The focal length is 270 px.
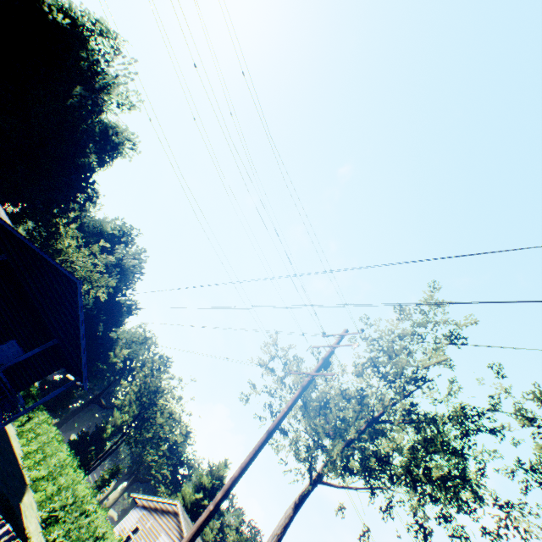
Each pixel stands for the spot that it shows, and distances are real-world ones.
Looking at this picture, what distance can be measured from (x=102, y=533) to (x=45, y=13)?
55.9m

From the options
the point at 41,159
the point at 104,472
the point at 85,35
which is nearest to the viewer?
the point at 41,159

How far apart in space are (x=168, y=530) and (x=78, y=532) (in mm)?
14639

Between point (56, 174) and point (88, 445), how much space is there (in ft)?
208

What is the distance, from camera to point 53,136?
127 ft

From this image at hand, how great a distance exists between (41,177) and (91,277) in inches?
687

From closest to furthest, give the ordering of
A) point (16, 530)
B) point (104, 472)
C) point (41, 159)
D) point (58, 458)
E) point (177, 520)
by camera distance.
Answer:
point (16, 530)
point (58, 458)
point (177, 520)
point (41, 159)
point (104, 472)

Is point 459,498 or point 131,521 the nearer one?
point 459,498

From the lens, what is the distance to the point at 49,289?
582 inches

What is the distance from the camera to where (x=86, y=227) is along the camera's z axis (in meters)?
66.7

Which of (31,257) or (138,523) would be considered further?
(138,523)

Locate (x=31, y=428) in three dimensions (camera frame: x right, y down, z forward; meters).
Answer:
(-22.43, 14.81, 25.41)

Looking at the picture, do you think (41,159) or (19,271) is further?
(41,159)

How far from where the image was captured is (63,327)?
15070 millimetres

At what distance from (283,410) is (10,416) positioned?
14206 mm

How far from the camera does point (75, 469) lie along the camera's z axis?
17984 mm

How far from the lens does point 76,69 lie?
133 ft

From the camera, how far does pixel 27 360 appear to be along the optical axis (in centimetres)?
1753

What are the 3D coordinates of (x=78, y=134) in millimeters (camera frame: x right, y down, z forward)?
(-28260, -20061, 39750)

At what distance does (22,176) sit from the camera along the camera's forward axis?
45000 millimetres

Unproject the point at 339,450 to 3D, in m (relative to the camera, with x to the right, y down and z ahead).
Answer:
(3.66, 9.61, 14.54)

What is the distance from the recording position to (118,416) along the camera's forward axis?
73.4 m

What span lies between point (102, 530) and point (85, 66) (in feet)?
189
